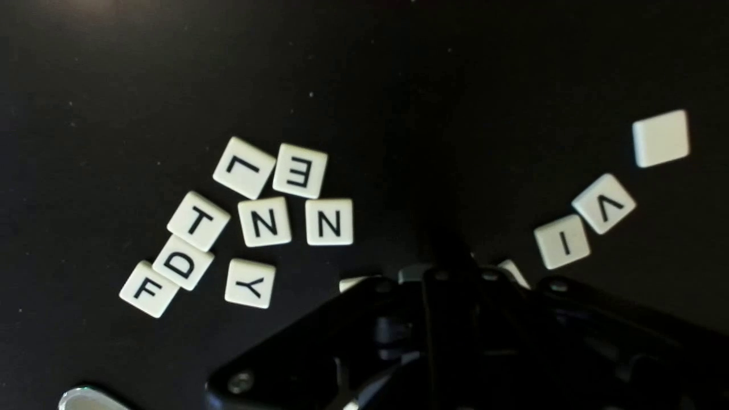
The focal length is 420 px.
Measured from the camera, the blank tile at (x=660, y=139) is 16.2 centimetres away.
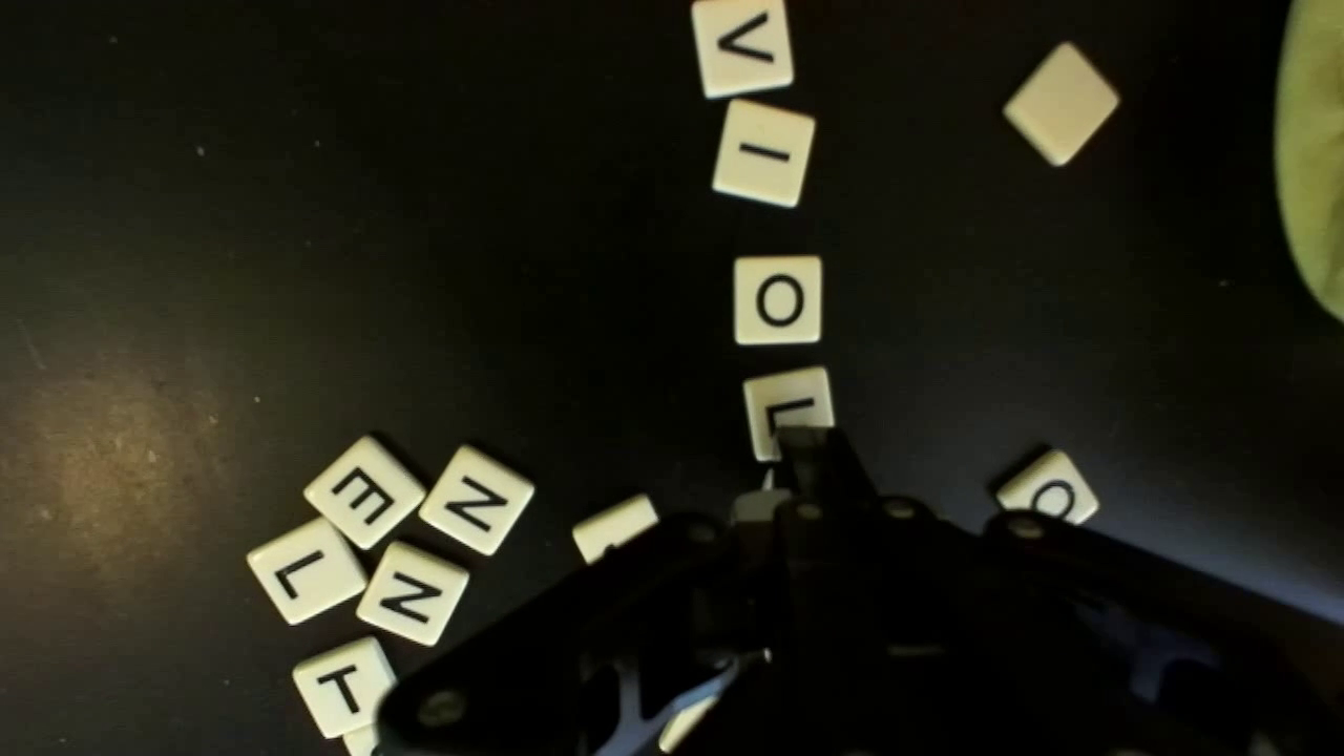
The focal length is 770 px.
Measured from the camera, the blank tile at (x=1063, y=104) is 16.6 centimetres away.
